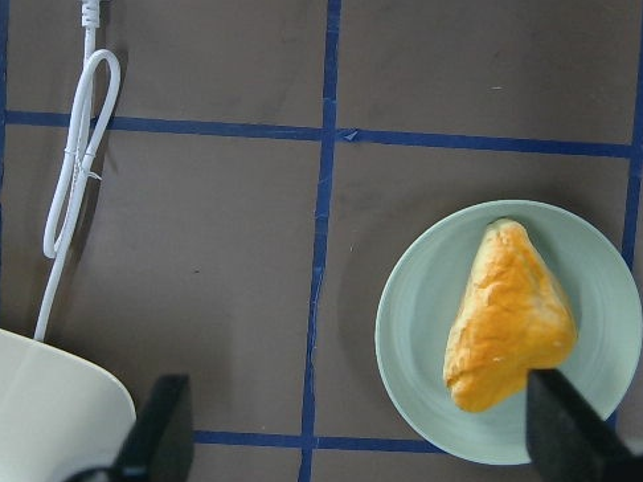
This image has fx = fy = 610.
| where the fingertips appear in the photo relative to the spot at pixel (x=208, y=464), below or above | above |
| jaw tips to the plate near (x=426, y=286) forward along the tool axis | 29.6 cm |
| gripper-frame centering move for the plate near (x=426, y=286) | 7.5 cm to the right / 5.8 cm down |
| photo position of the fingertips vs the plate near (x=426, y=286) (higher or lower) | lower |
